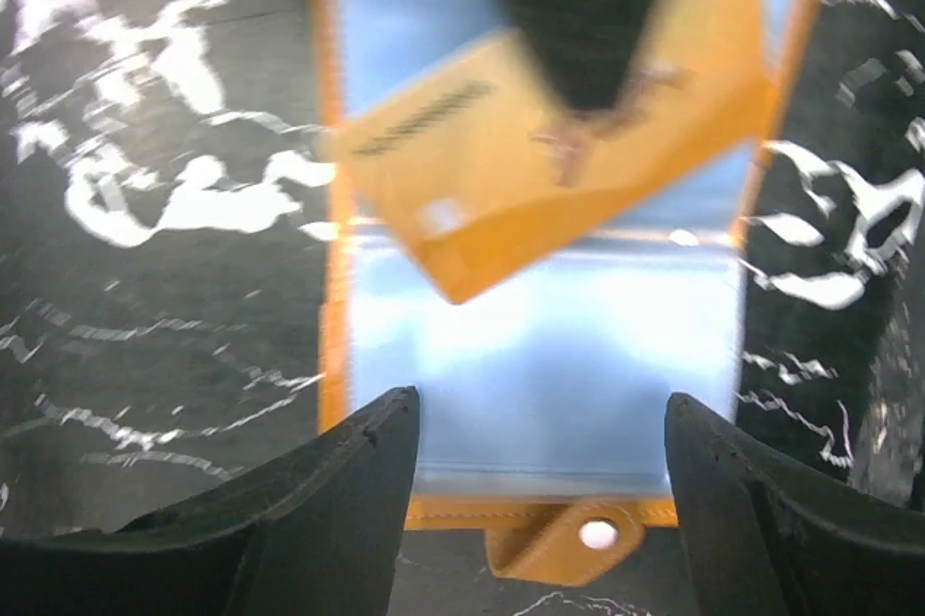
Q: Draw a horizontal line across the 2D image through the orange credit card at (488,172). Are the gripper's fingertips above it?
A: No.
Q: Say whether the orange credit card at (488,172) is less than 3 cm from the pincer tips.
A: No.
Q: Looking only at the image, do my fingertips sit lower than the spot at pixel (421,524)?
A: No.
